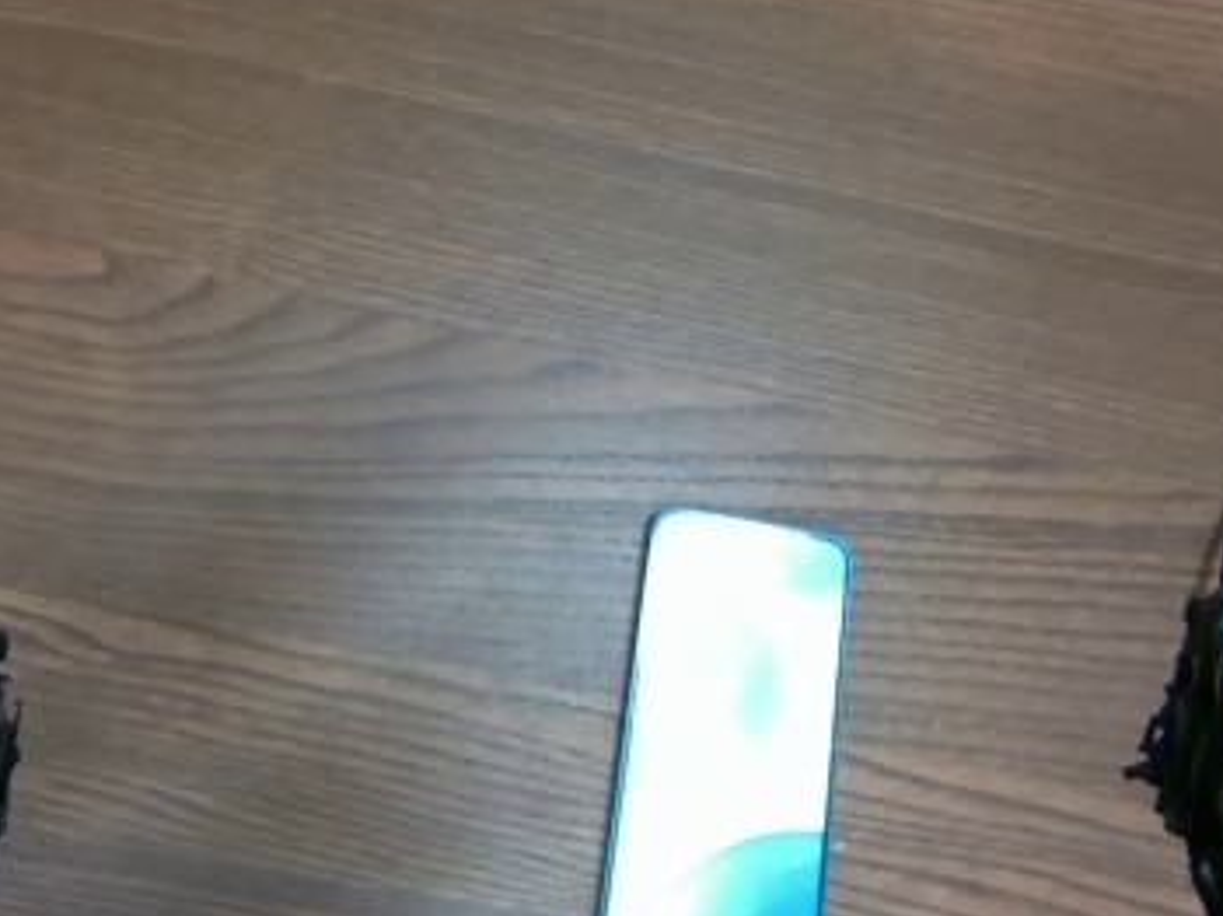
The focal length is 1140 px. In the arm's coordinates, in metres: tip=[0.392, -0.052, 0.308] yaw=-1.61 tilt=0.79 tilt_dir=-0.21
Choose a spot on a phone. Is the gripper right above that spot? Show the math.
Phone: at (714, 865)
Where the gripper would land: (386, 683)
Offset right in the picture ≈ 0.113 m
Offset up in the picture ≈ -0.058 m
Picture right, in the arm's axes = (cos(yaw), sin(yaw)) = (cos(-1.61), sin(-1.61)) = (-0.039, -0.999)
Picture up, in the arm's axes = (-sin(yaw), cos(yaw)) = (0.999, -0.039)
Move = offset right * picture right + offset up * picture up = 0.113 * (-0.039, -0.999) + (-0.058) * (0.999, -0.039) = (-0.062, -0.111) m
New position = tip + move = (0.392, -0.052) + (-0.062, -0.111) = (0.330, -0.163) m
Distance to move = sqrt((-0.062)^2 + (-0.111)^2) = 0.127 m
Lined up (within 0.02 m)? 0.127 >= 0.02, so no
